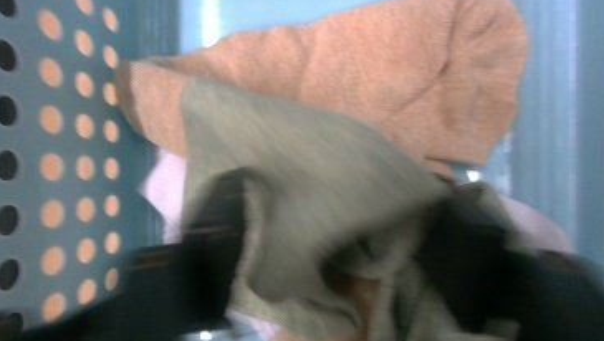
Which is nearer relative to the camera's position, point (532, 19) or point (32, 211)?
point (32, 211)

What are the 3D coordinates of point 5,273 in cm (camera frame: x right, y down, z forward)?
(-8.2, 2.9, 9.6)

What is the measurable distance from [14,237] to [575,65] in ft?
0.69

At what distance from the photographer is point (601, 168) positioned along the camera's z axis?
0.460 feet

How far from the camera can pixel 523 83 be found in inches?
6.03

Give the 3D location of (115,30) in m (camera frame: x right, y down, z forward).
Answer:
(-0.076, -0.057, 0.144)

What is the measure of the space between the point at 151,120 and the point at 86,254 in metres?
0.05

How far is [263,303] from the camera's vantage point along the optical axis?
122 mm

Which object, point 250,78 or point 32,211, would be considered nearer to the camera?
point 32,211

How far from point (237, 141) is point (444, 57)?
0.299 ft

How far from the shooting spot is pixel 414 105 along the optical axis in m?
0.15

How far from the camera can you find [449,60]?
0.14 metres

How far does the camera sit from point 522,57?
0.480 feet

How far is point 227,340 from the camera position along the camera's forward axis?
0.512 ft

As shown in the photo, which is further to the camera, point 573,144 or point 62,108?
point 573,144

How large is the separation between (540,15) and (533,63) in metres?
0.02

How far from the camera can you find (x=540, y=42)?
0.505 feet

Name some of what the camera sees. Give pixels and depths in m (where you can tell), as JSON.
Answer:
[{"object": "basket wall", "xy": [50, 148], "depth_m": 0.112}, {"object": "peach cloth", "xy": [374, 73], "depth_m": 0.148}, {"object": "grey-green cloth", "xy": [316, 181]}]
